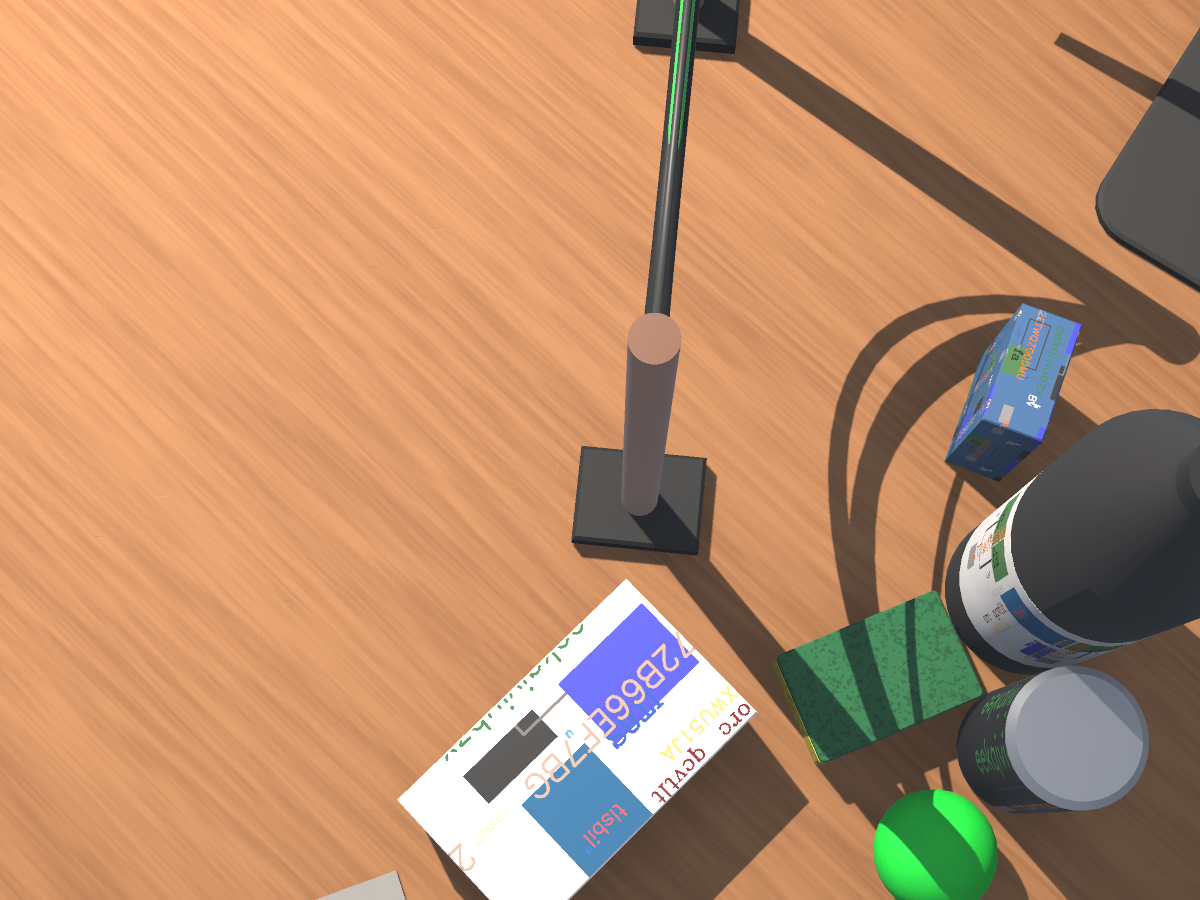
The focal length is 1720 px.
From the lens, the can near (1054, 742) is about 788 mm away.
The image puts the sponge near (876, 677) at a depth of 885 mm.
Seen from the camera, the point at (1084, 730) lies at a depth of 789 mm.
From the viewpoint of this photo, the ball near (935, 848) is 837 mm away.
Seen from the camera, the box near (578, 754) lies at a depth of 846 mm.
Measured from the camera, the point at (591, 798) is 841 mm away.
